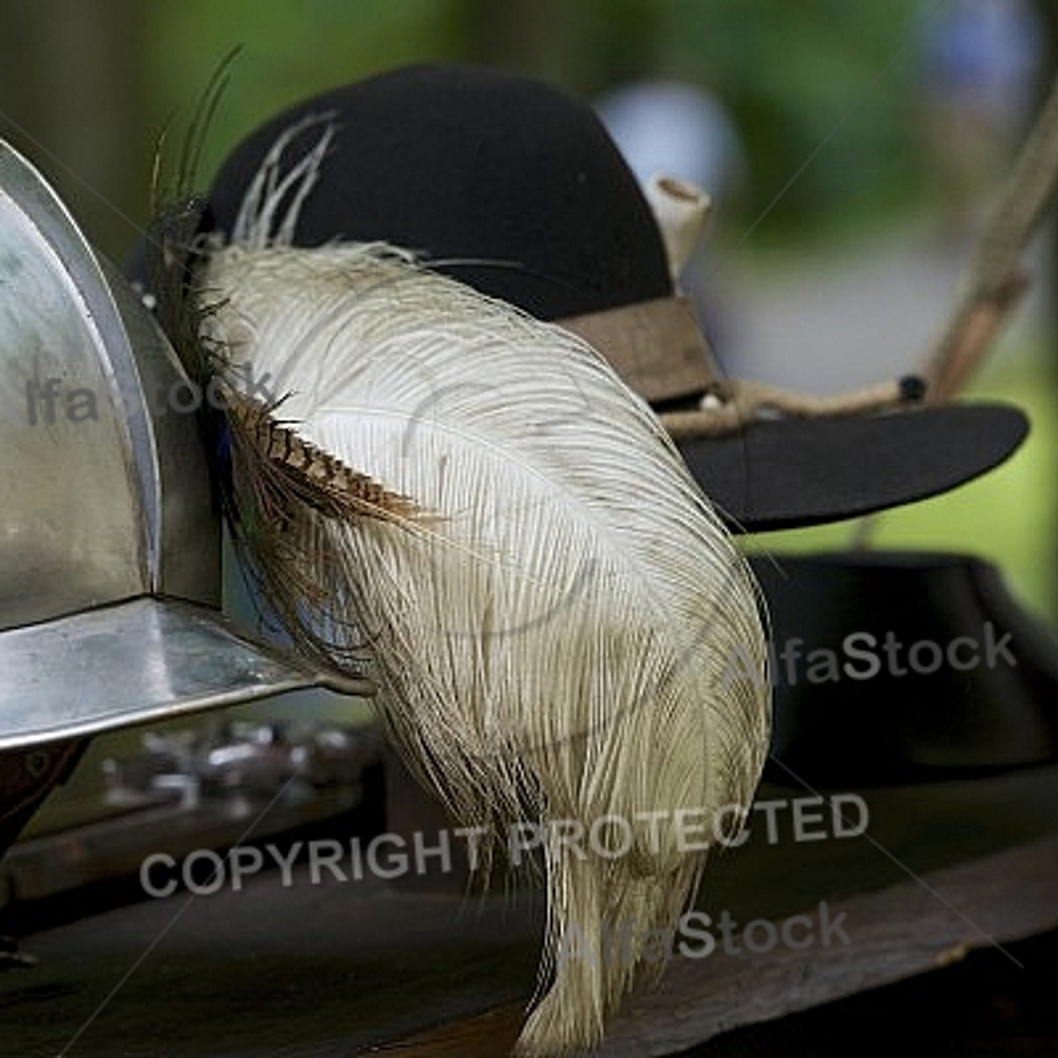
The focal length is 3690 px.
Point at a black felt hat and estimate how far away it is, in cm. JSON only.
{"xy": [596, 281], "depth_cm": 157.7}
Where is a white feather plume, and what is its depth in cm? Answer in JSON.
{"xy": [514, 588], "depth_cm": 133.1}
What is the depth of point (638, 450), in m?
1.369
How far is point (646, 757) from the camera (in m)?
1.331
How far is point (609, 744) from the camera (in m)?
1.330
